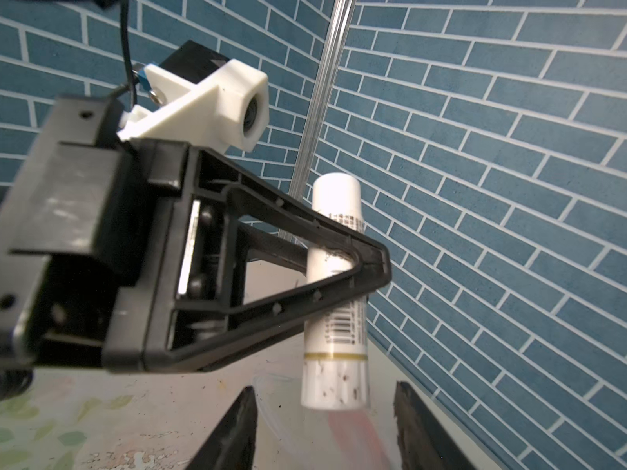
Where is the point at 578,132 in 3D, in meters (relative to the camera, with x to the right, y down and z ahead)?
(0.382, -0.138, 0.375)

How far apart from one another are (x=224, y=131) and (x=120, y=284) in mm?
94

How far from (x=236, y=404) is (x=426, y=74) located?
0.617 meters

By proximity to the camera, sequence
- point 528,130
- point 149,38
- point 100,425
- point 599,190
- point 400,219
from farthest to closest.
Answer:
point 400,219, point 149,38, point 528,130, point 599,190, point 100,425

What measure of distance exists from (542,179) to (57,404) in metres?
0.747

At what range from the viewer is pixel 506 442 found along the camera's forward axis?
45.7 cm

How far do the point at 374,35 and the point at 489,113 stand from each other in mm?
315

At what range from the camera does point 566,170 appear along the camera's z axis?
0.384 m

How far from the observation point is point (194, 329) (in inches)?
2.89

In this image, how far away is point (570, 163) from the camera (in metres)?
0.382

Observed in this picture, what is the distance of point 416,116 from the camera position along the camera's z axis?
1.791 feet

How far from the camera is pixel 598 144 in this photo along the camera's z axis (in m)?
0.360

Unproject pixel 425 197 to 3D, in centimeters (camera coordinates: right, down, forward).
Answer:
(23.2, -7.0, 54.1)

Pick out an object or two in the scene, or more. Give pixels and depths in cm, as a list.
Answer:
- glue stick (336, 204): 11.5 cm

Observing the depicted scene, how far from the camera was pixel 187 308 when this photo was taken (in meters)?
0.070

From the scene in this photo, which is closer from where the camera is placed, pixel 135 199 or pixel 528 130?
pixel 135 199

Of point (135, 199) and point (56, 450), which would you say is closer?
point (135, 199)

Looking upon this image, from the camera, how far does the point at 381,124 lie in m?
0.606
